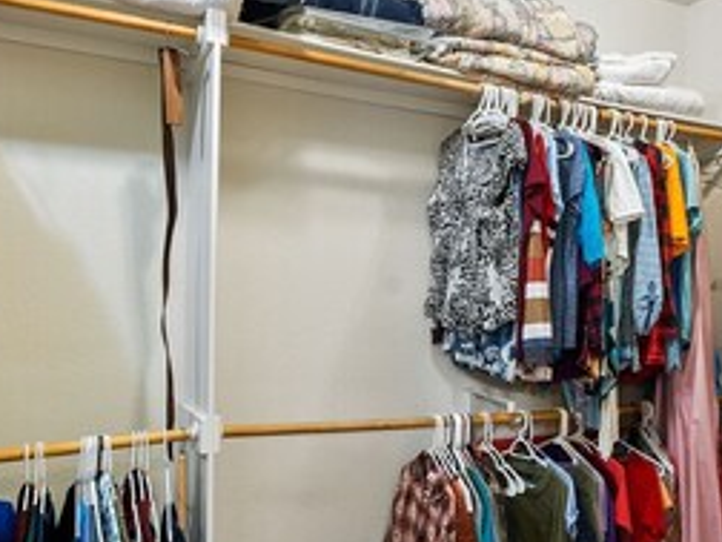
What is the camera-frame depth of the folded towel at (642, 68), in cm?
218.9
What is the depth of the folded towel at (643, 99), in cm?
218.6
